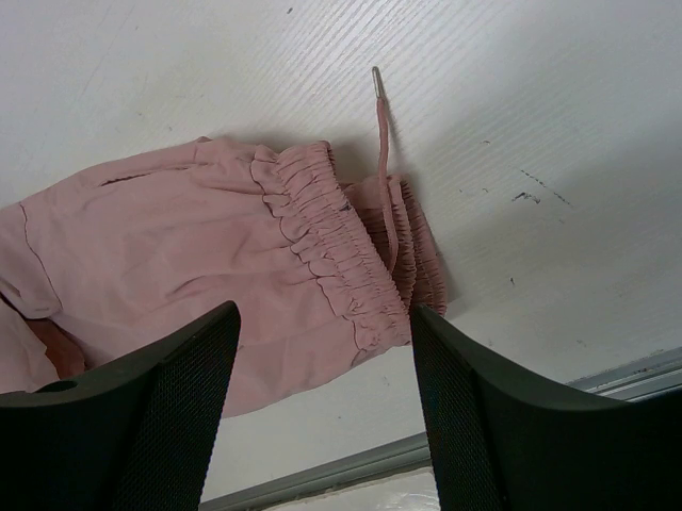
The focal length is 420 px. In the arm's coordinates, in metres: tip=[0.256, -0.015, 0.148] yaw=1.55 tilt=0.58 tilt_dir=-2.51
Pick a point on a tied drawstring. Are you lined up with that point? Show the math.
Tied drawstring: at (385, 194)
Going straight down, the gripper lands at: (405, 211)
Error right in the picture: about -0.012 m
Error up in the picture: about 0.010 m
Picture right, in the arm's axes = (cos(yaw), sin(yaw)) = (cos(1.55), sin(1.55)) = (0.021, 1.000)
Picture up, in the arm's axes = (-sin(yaw), cos(yaw)) = (-1.000, 0.021)
Move = error right * picture right + error up * picture up = -0.012 * (0.021, 1.000) + 0.010 * (-1.000, 0.021) = (-0.010, -0.012) m
Goal = tip + move = (0.256, -0.015) + (-0.010, -0.012) = (0.246, -0.027) m
Distance to move = sqrt((-0.010)^2 + (-0.012)^2) = 0.016 m
Lined up (within 0.02 m)? 0.016 < 0.02, so yes
